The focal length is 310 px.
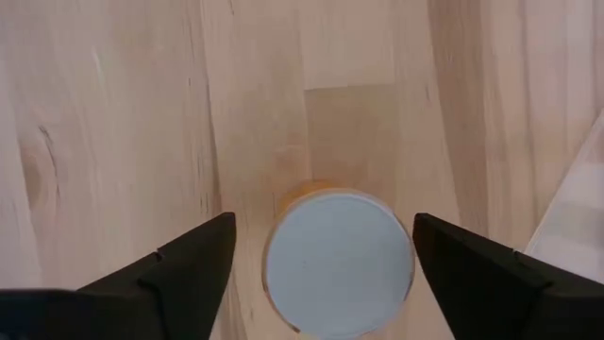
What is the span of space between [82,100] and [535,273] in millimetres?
180

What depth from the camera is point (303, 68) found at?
149mm

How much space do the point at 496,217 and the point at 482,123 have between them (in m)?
0.05

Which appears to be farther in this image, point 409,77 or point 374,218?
point 409,77

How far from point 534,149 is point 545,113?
0.063ft

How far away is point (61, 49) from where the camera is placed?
0.14m

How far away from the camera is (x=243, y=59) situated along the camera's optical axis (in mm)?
147

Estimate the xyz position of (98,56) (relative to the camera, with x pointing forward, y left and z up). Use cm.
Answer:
(14.2, 9.5, 5.4)

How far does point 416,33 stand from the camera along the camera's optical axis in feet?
0.50

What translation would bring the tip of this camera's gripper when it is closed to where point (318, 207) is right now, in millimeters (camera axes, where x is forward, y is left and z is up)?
(-20, 6, 8)

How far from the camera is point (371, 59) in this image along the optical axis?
15.1cm

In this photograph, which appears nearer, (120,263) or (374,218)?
(374,218)

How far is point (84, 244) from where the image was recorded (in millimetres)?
147

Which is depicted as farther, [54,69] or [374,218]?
[54,69]

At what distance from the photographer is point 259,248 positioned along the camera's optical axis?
15.3cm

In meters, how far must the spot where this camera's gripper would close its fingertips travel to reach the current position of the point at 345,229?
0.02

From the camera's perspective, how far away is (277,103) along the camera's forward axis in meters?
0.15

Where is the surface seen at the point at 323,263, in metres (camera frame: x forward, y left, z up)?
(0.089, -0.006, -0.027)

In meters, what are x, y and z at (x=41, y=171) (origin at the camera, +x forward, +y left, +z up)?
(0.143, 0.122, 0.000)

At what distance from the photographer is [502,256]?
7.3cm

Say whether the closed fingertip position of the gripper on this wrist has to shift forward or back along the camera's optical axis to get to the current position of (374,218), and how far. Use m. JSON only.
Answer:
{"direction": "back", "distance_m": 0.019}

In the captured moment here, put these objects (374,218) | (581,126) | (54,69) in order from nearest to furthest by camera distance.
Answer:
(374,218) < (54,69) < (581,126)

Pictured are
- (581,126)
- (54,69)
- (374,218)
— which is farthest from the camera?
(581,126)

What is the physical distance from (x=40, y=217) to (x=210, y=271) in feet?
0.39

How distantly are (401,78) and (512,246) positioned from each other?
4.23 inches

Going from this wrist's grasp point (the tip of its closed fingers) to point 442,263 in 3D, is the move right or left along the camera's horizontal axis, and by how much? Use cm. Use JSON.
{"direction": "right", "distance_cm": 3.1}

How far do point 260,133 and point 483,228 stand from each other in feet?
0.41
